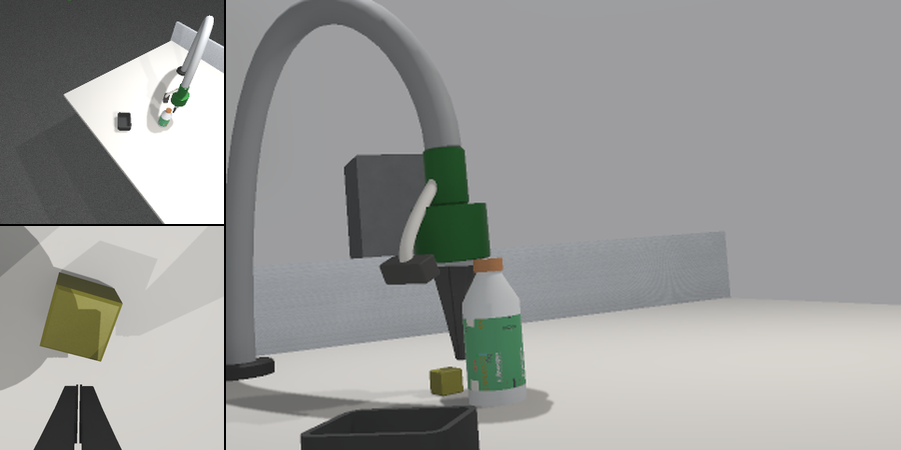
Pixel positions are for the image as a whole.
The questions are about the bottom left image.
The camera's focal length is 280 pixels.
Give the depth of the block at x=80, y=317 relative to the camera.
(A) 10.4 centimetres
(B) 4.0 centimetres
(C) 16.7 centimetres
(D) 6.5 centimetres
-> A
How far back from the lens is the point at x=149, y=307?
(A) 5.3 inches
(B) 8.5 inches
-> A
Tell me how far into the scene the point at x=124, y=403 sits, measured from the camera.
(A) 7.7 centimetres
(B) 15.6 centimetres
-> B
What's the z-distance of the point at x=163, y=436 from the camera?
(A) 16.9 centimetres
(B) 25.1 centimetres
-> A
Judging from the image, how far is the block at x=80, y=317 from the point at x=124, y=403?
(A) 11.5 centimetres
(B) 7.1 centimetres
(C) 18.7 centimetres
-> B
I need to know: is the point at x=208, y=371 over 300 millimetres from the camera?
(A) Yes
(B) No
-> B
